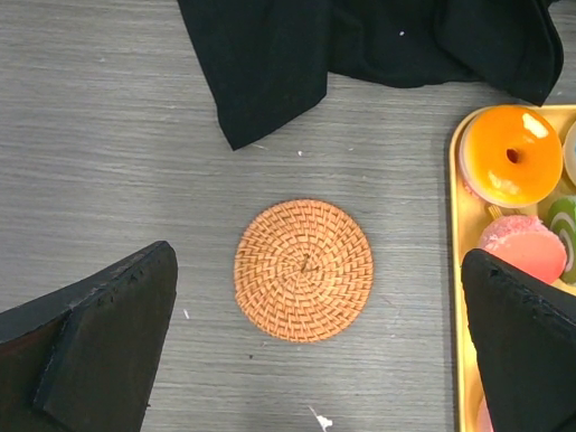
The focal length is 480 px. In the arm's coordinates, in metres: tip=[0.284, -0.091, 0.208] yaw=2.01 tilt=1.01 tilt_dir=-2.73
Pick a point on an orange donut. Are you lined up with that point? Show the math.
Orange donut: at (510, 146)
Where the gripper would land, going straight down: (309, 261)
Offset right in the picture ≈ 0.132 m
Offset up in the picture ≈ 0.075 m
Picture right, in the arm's axes = (cos(yaw), sin(yaw)) = (cos(2.01), sin(2.01)) = (-0.425, 0.905)
Picture up, in the arm's axes = (-sin(yaw), cos(yaw)) = (-0.905, -0.425)
Move = offset right · picture right + offset up · picture up = 0.132 · (-0.425, 0.905) + 0.075 · (-0.905, -0.425) = (-0.124, 0.088) m
New position = tip + move = (0.284, -0.091) + (-0.124, 0.088) = (0.160, -0.003) m
Length of the move = √((-0.124)² + 0.088²) = 0.152 m
Lined up (within 0.02 m)? 0.152 ≥ 0.02, so no
